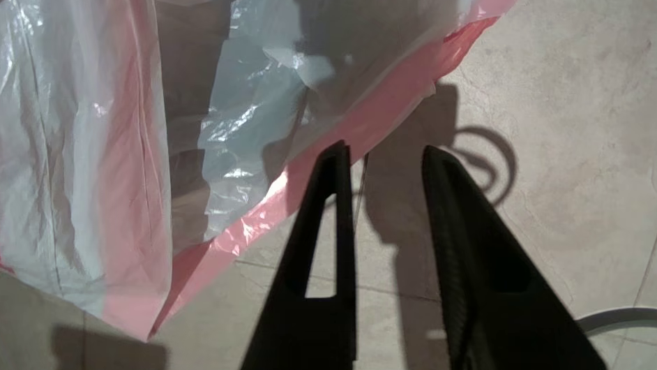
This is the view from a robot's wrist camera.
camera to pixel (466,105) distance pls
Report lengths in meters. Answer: around 0.437 m
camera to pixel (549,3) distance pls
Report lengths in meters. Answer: around 0.404 m
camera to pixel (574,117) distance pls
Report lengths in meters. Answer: around 0.423 m
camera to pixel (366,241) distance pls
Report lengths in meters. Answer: around 0.484 m
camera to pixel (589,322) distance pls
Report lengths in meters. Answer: around 0.467 m
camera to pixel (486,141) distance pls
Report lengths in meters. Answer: around 0.441 m
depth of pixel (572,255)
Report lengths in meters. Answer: around 0.453 m
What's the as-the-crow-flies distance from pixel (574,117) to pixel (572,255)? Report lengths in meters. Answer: around 0.144 m
